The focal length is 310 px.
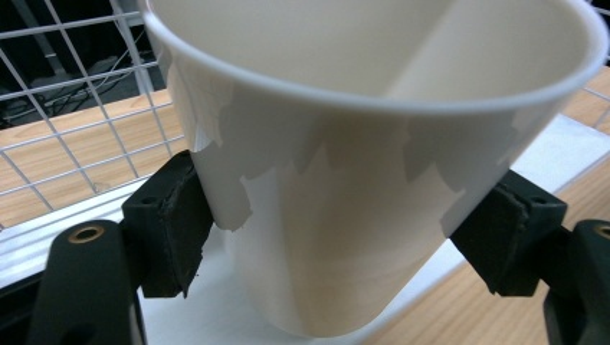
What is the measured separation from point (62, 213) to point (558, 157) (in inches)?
13.26

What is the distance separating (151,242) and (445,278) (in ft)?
0.505

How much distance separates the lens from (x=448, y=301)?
0.537ft

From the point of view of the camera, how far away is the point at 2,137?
9.95 inches

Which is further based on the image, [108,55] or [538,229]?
[108,55]

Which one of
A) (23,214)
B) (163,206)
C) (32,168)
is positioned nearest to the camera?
(163,206)

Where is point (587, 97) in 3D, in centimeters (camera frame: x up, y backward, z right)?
(7.7, -31.3, 28.5)

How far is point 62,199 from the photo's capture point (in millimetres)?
210

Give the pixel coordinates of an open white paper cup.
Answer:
(360, 178)

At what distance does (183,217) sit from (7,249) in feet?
0.551

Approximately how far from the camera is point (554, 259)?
0.237 ft

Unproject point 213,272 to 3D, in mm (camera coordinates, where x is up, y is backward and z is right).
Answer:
(-51, -160, -47)

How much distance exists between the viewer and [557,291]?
71 mm

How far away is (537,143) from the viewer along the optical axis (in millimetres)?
236

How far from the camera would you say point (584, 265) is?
62 mm

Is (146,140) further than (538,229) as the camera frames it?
Yes

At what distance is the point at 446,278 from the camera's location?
0.559ft

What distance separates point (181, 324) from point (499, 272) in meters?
0.130
